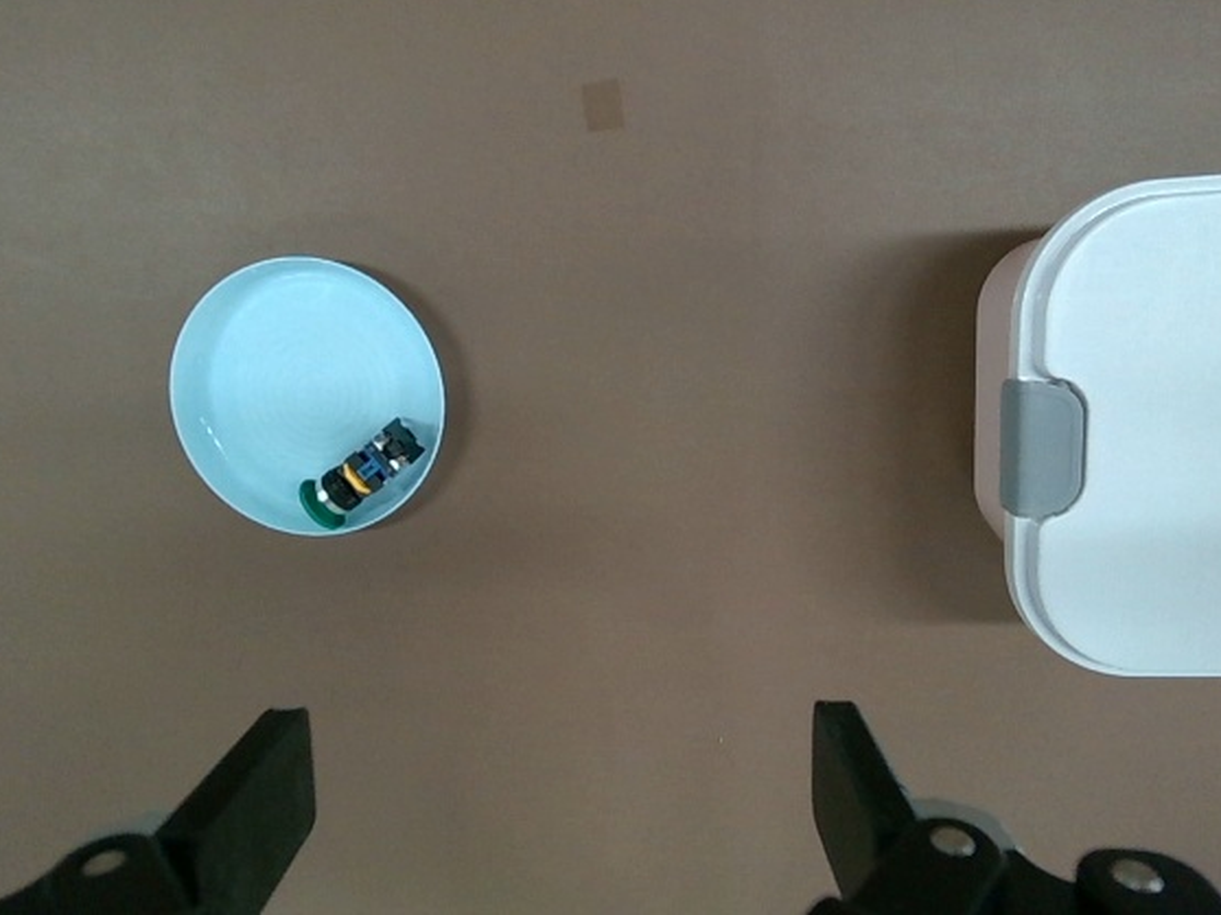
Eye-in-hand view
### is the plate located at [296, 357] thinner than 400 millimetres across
Yep

